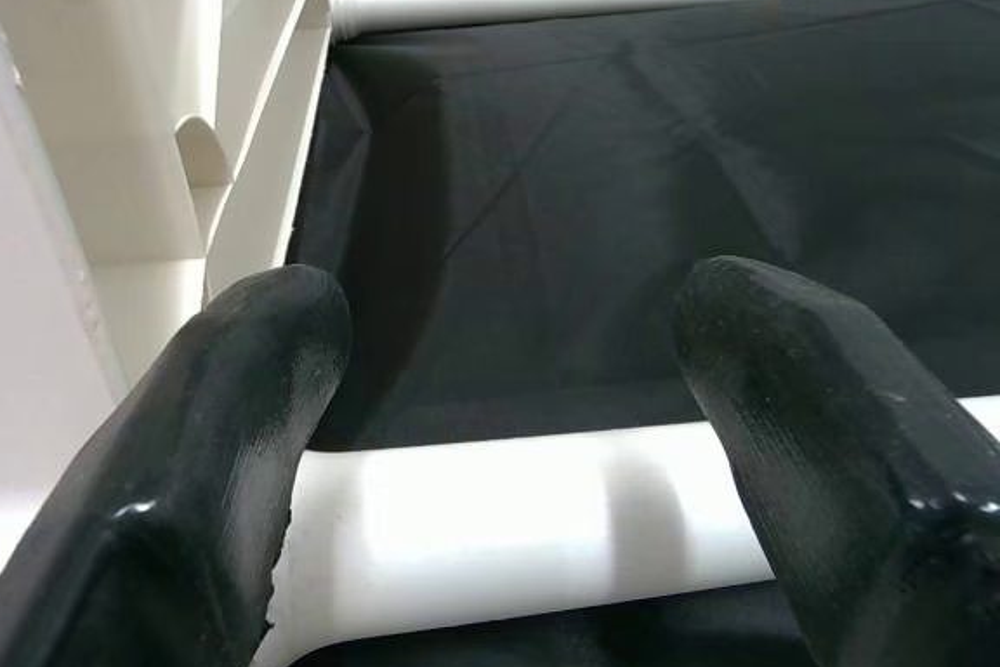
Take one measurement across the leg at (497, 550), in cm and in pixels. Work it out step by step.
True size ≈ 3.5 cm
Edges: (476, 441), (510, 617)
Size in the image = √((510 - 476)² + (617 - 441)²) = 179 px
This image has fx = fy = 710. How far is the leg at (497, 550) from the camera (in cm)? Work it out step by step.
Depth = focal length · true size / size in the image = 710 · 3.5 / 179 = 13.9 cm
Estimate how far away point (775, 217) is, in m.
0.274
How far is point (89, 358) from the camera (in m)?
0.107
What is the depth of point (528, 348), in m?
0.221
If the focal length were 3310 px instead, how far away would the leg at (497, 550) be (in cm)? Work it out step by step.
Depth = focal length · true size / size in the image = 3310 · 3.5 / 179 = 64.7 cm
